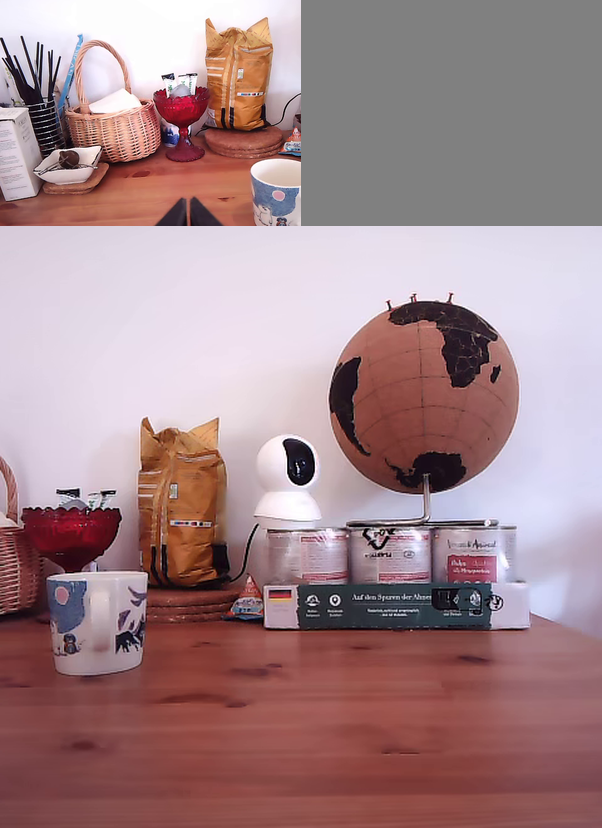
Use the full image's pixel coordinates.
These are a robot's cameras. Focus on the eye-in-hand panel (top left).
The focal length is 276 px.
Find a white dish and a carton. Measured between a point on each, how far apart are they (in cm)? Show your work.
White dish: pixel (68, 165), depth: about 51.6 cm
Carton: pixel (14, 152), depth: about 46.9 cm
Difference in the image plane: about 7.6 cm
Depth difference = 51.6 - 46.9 = 4.7 cm
Total distance = sqrt(difference in the image plane^2 + depth difference^2) = sqrt(7.6^2 + 4.7^2) = 8.9 cm
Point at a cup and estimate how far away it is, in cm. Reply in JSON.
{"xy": [283, 198], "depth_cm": 34.4}
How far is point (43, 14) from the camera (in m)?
0.668
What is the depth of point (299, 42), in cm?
68.2
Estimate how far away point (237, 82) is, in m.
0.625
